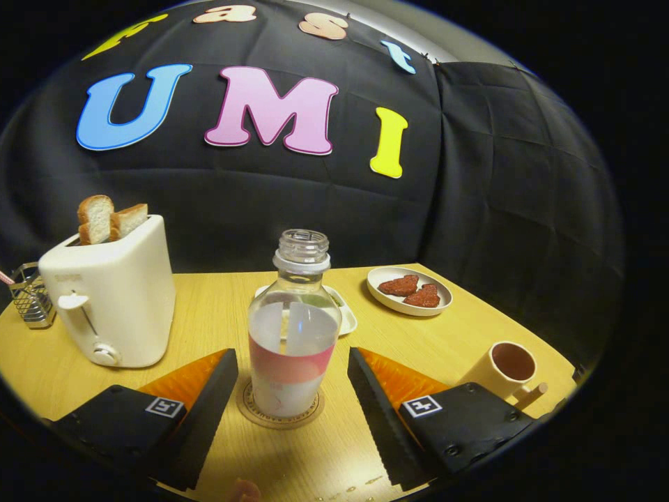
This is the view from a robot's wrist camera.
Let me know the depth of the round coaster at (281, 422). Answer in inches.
5.9
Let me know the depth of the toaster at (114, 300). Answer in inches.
4.9
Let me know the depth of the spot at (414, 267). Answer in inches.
27.7
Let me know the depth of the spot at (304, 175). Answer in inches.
22.5
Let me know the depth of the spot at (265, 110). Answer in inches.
17.7
